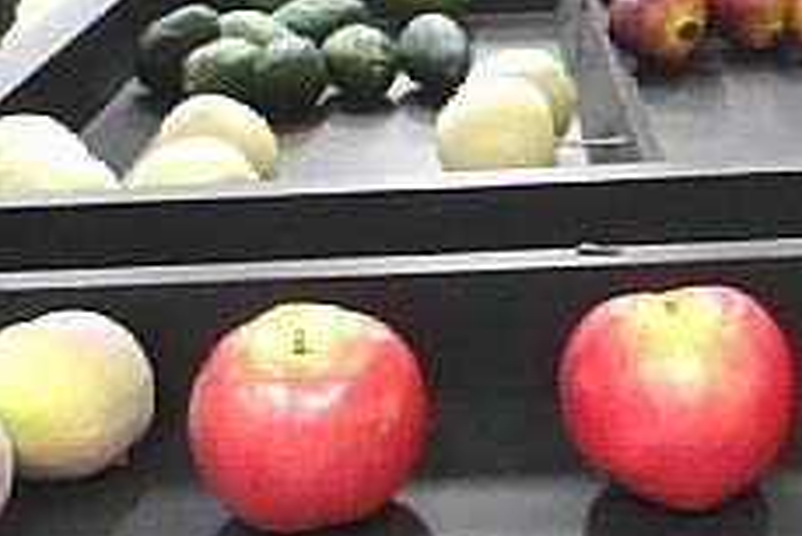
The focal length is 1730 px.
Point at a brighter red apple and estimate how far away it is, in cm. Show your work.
Position in the image: (309, 408)
Endpoints: (190, 416), (429, 416)
Span in pixels = 429 - 190 = 239 px
True span ≈ 9.7 cm
Depth = focal length * true span / span in pixels = 1730 * 9.7 / 239 = 70.2 cm
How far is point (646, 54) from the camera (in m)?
1.356
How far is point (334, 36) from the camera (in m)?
1.335
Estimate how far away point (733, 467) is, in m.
0.704
